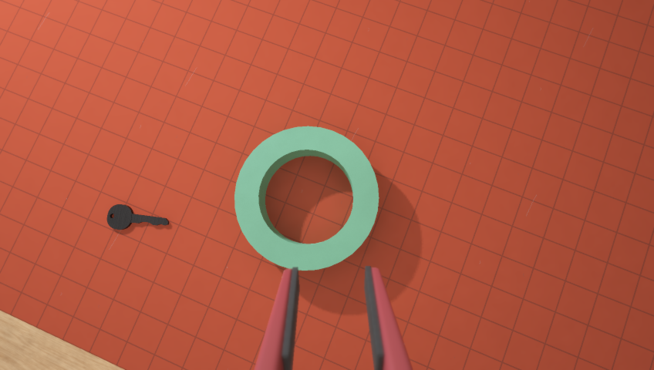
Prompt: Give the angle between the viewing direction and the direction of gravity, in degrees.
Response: about 8°

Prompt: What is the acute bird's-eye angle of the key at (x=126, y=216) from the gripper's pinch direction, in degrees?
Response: about 8°

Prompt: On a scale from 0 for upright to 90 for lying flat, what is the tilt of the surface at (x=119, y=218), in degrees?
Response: about 90°

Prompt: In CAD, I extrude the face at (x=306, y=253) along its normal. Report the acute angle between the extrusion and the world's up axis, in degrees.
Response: about 0°

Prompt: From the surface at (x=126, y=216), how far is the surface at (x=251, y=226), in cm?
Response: about 11.8 centimetres

